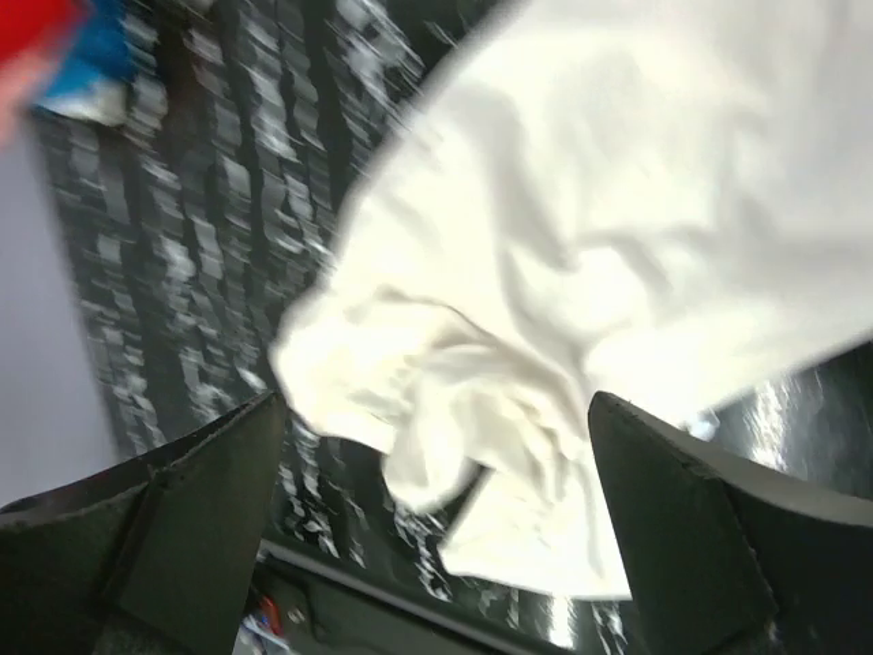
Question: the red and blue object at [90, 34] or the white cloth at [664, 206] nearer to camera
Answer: The white cloth

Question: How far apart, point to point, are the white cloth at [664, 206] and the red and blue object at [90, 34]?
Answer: 19.1 inches

